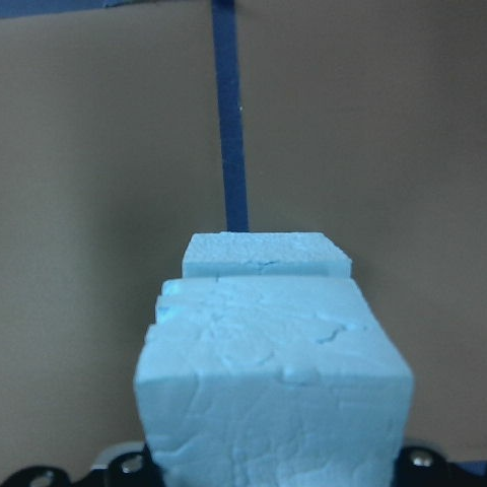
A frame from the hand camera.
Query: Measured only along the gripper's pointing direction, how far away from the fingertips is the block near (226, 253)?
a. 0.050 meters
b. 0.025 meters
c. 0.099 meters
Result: b
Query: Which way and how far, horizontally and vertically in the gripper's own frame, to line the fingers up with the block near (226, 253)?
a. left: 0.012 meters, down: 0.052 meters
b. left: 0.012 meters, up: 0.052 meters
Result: b
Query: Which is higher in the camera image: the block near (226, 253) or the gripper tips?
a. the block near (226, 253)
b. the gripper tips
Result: a
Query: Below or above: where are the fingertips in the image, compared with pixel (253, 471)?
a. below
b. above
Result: b
